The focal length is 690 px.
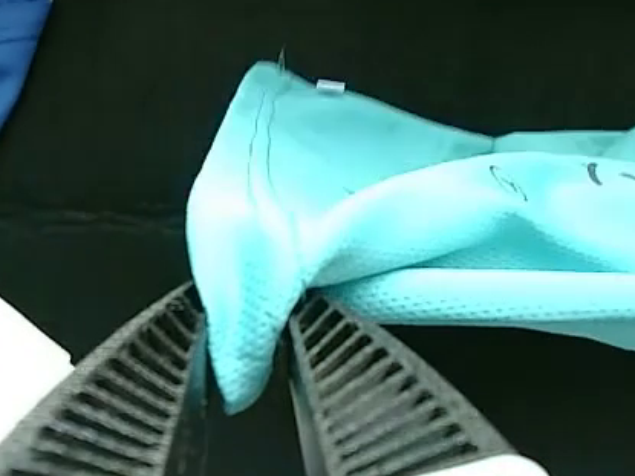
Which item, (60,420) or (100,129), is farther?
(100,129)

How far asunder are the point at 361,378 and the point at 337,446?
0.047ft

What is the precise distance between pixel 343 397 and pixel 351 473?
15mm

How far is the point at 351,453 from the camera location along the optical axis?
0.089 m

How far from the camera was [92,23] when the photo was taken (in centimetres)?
33.8

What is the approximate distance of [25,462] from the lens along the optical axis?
83 mm

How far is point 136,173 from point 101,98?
0.137 ft

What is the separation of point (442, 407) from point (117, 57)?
0.949 ft

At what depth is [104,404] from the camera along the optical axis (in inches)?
3.84

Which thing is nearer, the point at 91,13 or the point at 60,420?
the point at 60,420

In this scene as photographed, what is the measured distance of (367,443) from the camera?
3.56 inches

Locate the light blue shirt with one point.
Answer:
[453,238]

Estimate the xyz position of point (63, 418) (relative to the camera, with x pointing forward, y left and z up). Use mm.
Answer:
(92, 33, -23)

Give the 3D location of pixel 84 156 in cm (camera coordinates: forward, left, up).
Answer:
(33.4, 11.2, 3.9)

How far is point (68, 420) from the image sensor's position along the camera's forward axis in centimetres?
9.2

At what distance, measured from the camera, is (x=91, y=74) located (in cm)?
33.6

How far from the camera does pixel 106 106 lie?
1.099 feet
